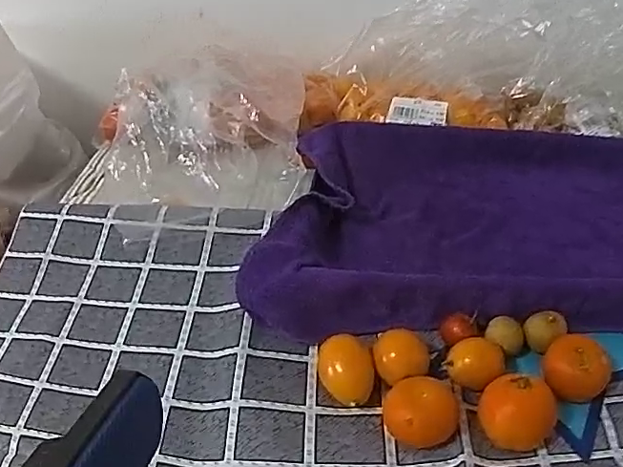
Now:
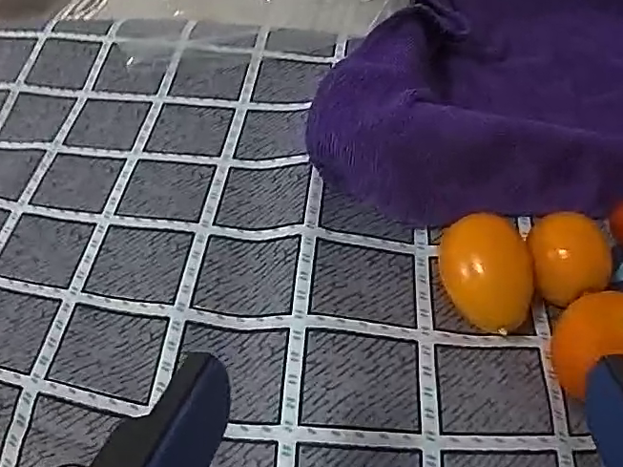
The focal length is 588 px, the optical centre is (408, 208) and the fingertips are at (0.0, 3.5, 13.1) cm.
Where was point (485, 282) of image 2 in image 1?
[341, 376]
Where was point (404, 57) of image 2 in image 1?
[299, 233]
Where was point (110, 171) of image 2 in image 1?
[117, 316]
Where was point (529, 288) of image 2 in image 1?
[370, 378]
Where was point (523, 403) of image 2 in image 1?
[367, 446]
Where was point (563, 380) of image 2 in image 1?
[393, 432]
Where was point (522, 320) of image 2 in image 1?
[367, 397]
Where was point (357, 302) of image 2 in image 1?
[270, 391]
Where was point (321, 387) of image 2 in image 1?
[247, 439]
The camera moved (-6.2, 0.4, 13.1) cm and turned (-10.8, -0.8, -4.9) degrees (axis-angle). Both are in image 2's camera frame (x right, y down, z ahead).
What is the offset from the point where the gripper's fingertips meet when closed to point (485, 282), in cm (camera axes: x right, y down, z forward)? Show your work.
Match in image 1: (341, 376)
Lens distortion: small
Corrected for the turn = (341, 376) rotated by (10.8, 0.8, 4.9) degrees = (342, 255)
Parallax in x = 342 − 485 = -143 px
Pixels from centre = 342 − 408 = -66 px
Depth = (focal length × move right − pixels from centre × move ahead) ÷ parallax = (588 × (-6.2) − (-66) × 13.1) ÷ (-143) = (-3645.6 − (-864.6)) ÷ (-143) = -2781 ÷ (-143) = 19.4 cm
Right of the camera = (x − centre x) × depth ÷ focal length = (485 − 408) × 19.4 ÷ 588 = 2.5 cm
Down from the camera = (y − centre y) × depth ÷ focal length = (282 − 208) × 19.4 ÷ 588 = 2.4 cm
From the fingertips = (right, down, depth) − fingertips = (2.5, 2.4, 19.4) − (0.0, 3.5, 13.1) = (2.5, -1.1, 6.3) cm
Between the fingers? no
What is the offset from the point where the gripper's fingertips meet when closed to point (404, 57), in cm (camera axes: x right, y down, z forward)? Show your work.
Match in image 1: (299, 233)
Lens distortion: small
Corrected for the turn = (299, 233) rotated by (10.8, 0.8, 4.9) degrees = (309, 113)
Parallax in x = 309 − 404 = -95 px
Pixels from centre = 309 − 408 = -99 px
Depth = (focal length × move right − pixels from centre × move ahead) ÷ parallax = (588 × (-6.2) − (-99) × 13.1) ÷ (-95) = (-3645.6 − (-1296.9)) ÷ (-95) = -2348.7 ÷ (-95) = 24.7 cm
Right of the camera ≈ -0.2 cm
Down from the camera ≈ -6.5 cm
From the fingertips = (right, down, depth) − fingertips = (-0.2, -6.5, 24.7) − (0.0, 3.5, 13.1) = (-0.2, -10.0, 11.6) cm
Between the fingers? no
